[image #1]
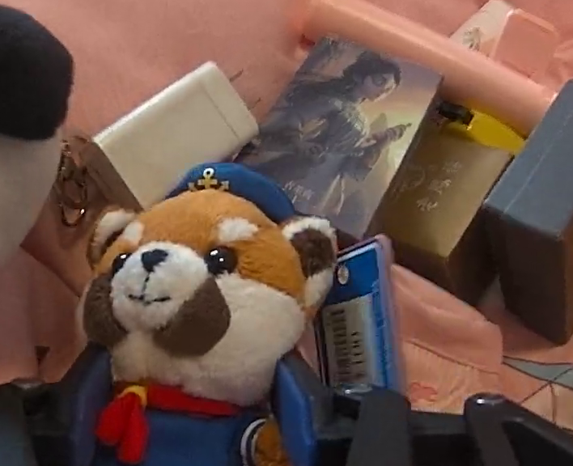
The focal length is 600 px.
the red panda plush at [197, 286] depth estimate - 132 mm.
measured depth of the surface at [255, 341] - 132 mm.
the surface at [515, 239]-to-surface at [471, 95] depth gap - 55 mm.
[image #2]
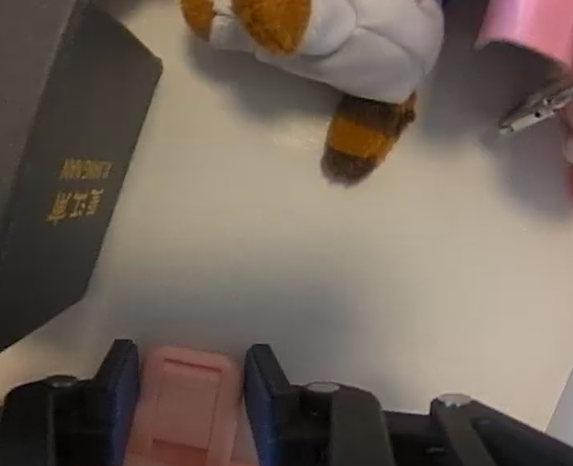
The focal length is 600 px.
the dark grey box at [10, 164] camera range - 95 mm.
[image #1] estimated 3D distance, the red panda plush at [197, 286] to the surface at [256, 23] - 151 mm.
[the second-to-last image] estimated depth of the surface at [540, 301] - 219 mm.
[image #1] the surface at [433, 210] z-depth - 231 mm.
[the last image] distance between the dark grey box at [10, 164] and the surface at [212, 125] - 78 mm.
